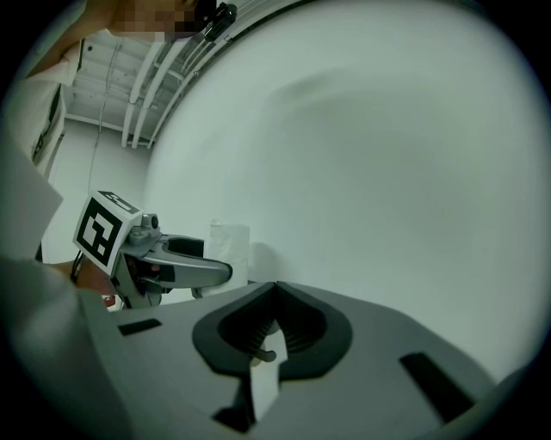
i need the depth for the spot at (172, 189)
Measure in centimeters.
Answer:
52.1 cm
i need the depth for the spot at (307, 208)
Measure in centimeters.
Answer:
19.0 cm
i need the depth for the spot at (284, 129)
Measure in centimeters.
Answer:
21.9 cm
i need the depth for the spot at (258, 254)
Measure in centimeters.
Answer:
23.0 cm
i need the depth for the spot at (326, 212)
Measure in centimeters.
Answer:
17.5 cm
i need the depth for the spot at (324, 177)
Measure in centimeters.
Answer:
17.9 cm
